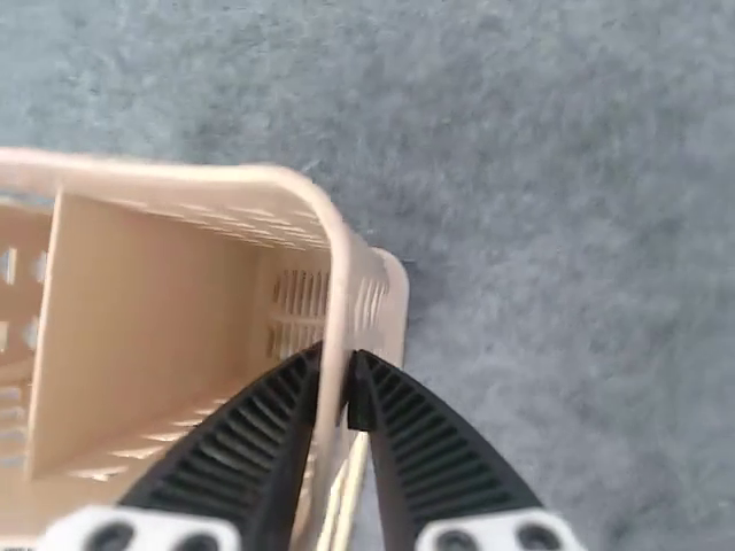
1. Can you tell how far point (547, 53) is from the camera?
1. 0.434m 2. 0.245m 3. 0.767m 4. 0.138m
2. 0.245m
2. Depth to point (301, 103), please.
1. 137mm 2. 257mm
2. 257mm
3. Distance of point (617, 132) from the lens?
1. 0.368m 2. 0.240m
2. 0.240m
